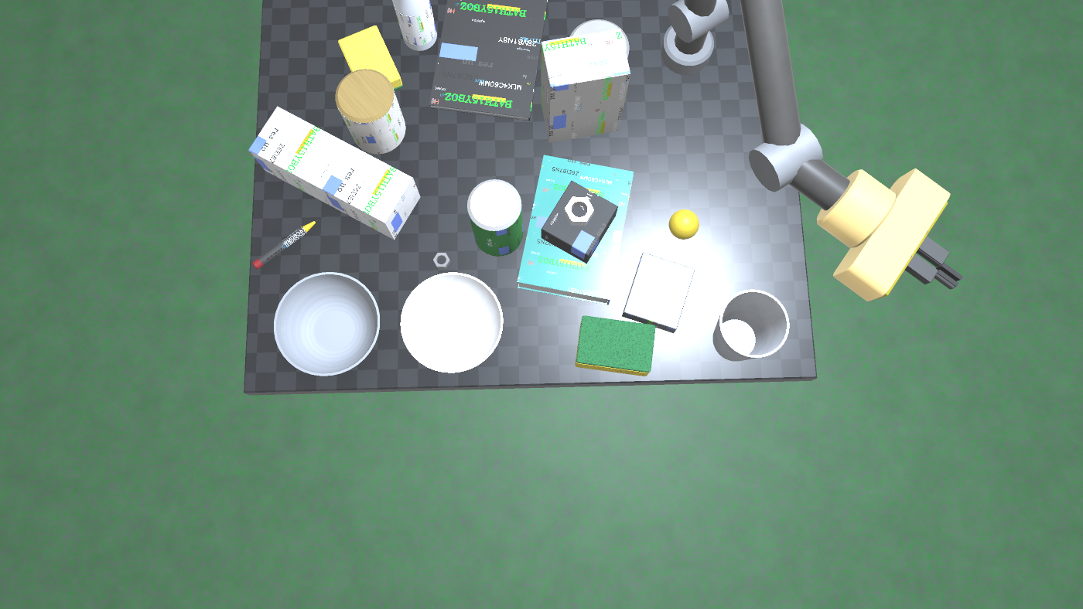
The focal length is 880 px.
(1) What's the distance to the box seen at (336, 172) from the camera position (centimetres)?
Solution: around 112.1 cm
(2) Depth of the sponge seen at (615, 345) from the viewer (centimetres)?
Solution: around 110.7 cm
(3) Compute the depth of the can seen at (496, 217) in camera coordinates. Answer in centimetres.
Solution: around 105.9 cm
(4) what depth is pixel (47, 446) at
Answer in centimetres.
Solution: around 180.6 cm
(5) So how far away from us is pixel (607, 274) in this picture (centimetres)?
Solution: around 113.6 cm
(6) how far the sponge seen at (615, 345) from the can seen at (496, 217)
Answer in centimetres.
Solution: around 22.1 cm
